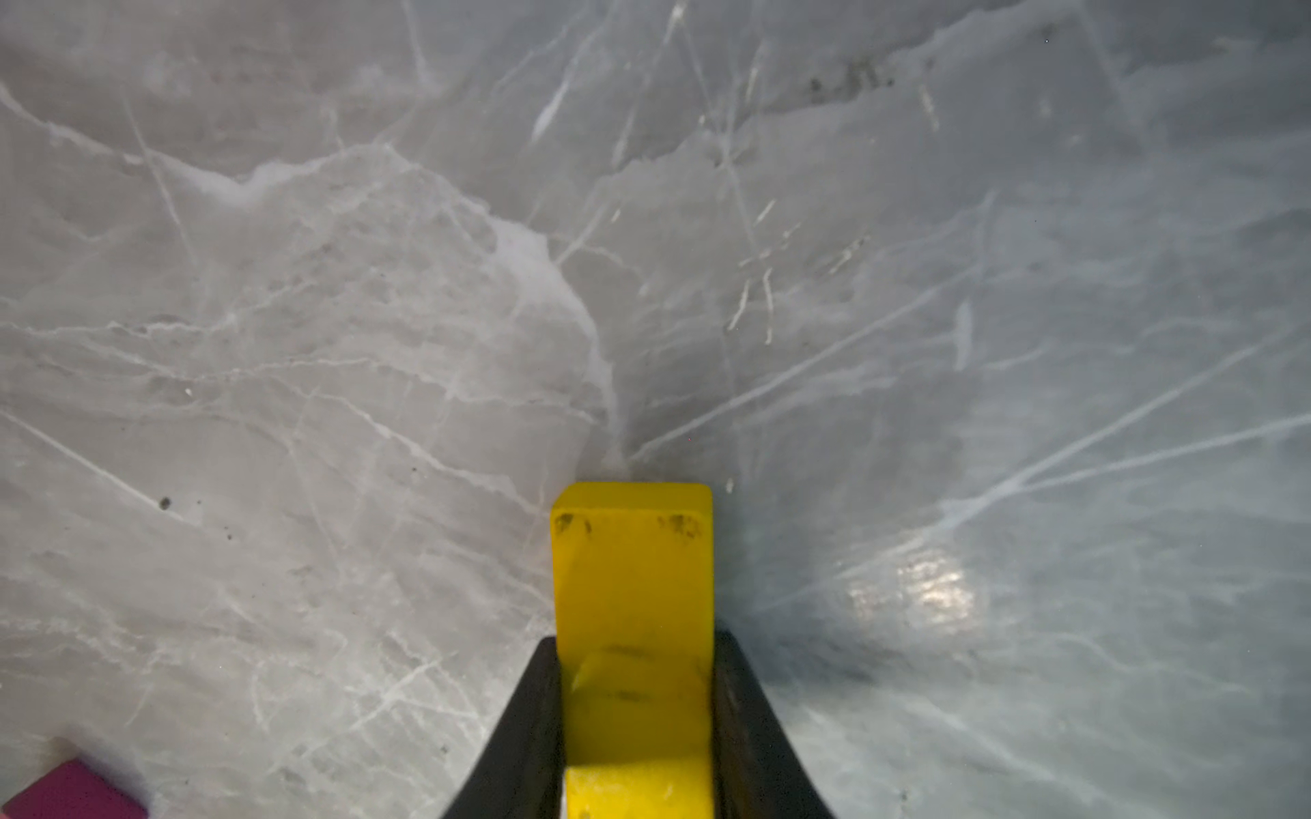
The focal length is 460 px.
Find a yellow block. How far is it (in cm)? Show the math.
Position in the image: (630, 533)
Endpoints: (558, 651), (712, 650)
Apparent span = sqrt((712 - 558)^2 + (651 - 650)^2) = 154 px
Physical span ≈ 2.8 cm
Distance = focal length * physical span / apparent span = 460 * 2.8 / 154 = 8.4 cm
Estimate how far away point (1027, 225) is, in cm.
7.9
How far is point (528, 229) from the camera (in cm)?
9.2
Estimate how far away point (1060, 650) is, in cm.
8.6
